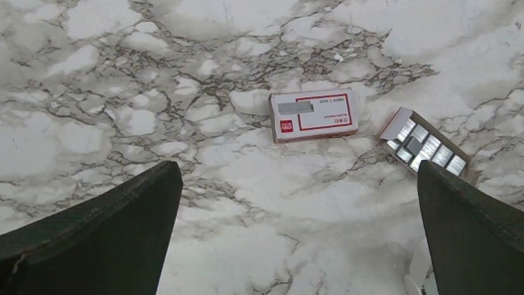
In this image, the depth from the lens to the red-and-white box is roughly 34.5 centimeters.
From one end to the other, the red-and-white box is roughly 7.0 centimeters.
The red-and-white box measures 3.8 centimeters across.
